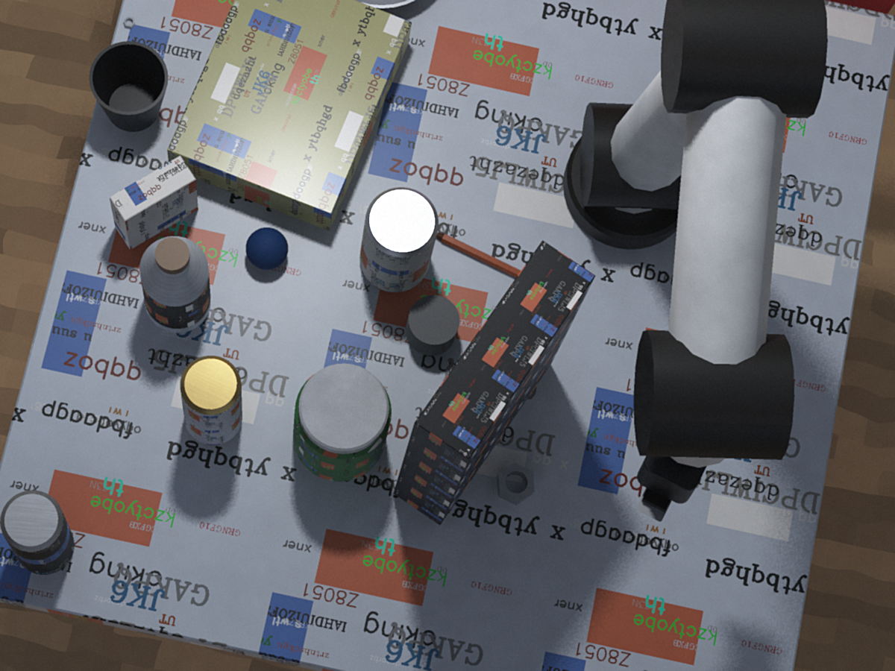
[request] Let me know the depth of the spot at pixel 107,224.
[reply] 2.17 m
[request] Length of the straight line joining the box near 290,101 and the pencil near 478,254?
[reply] 0.23 m
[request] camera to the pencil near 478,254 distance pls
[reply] 2.18 m
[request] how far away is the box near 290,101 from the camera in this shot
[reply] 2.16 m
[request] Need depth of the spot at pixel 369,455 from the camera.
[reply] 2.05 m
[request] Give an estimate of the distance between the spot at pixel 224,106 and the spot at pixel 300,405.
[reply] 0.32 m
